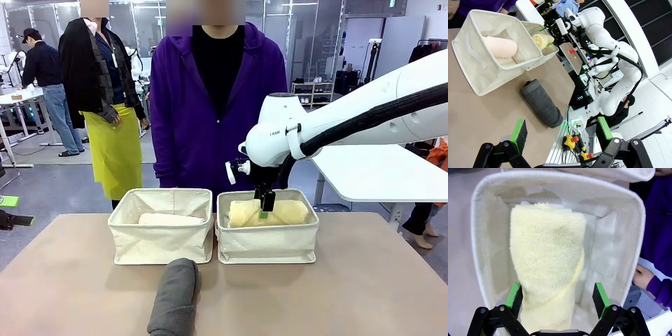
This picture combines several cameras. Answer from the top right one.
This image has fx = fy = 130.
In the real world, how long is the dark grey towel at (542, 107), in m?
roughly 0.224 m
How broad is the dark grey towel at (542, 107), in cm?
roughly 8.8 cm
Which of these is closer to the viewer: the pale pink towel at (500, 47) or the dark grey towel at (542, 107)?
the pale pink towel
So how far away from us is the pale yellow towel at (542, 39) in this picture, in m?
roughly 0.584 m
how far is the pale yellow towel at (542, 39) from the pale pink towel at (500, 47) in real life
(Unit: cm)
roughly 23.1 cm
